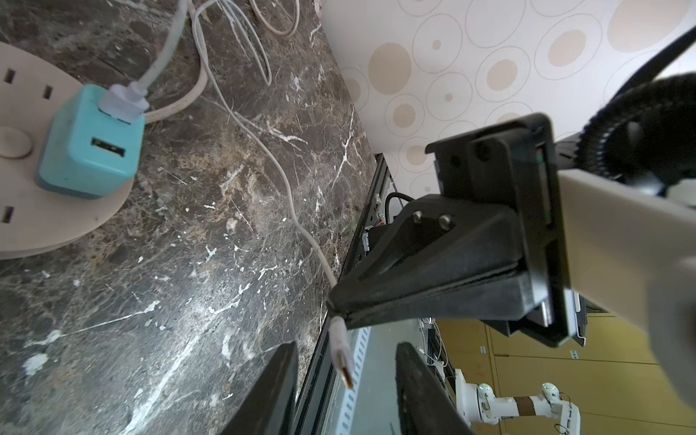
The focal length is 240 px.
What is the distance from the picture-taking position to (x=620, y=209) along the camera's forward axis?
8.6cm

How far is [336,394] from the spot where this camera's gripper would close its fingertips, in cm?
30.8

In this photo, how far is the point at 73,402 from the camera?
0.141 m

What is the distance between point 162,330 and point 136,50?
21.4 cm

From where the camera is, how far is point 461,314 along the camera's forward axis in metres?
0.104

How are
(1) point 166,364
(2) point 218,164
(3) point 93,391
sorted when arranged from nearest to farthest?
(3) point 93,391, (1) point 166,364, (2) point 218,164

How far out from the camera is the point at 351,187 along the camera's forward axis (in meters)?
0.507

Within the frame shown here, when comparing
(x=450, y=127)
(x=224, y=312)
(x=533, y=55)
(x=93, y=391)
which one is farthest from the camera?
(x=450, y=127)

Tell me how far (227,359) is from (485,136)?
0.845 feet

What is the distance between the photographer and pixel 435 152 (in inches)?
5.72

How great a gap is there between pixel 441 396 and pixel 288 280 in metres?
0.260

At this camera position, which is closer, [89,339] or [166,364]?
[89,339]

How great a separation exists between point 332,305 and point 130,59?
24.8 cm

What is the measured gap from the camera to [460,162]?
129 mm

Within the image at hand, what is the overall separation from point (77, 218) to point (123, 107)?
2.78 inches

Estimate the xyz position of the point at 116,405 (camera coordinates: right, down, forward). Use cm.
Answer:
(-14.7, 11.3, 15.6)

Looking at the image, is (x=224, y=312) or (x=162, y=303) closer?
(x=162, y=303)

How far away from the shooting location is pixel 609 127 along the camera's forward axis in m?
0.113

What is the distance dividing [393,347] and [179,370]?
449mm

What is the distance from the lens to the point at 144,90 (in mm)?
111

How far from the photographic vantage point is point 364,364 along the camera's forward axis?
0.421 metres

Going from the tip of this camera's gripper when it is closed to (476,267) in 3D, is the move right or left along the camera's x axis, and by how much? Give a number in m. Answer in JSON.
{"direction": "right", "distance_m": 0.053}

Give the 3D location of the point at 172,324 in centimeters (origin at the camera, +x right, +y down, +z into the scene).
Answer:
(-13.5, 7.9, 19.1)

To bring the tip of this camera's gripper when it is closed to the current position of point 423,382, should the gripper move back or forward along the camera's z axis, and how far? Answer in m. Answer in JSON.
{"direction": "back", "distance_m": 0.024}

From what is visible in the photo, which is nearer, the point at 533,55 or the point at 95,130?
the point at 95,130

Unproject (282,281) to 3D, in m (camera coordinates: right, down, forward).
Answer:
(-0.076, 0.074, 0.298)

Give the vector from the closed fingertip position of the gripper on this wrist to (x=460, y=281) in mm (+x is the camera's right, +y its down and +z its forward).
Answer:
(47, -25, 5)
